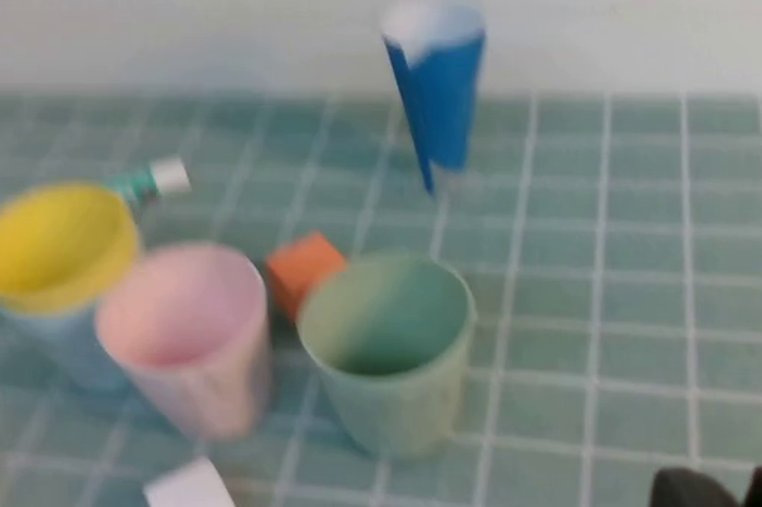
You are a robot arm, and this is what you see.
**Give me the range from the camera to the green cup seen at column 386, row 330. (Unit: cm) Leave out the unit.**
43.8

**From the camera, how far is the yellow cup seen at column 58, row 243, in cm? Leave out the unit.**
48.4

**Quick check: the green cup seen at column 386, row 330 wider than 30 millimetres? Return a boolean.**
True

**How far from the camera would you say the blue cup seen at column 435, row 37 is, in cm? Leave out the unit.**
47.7

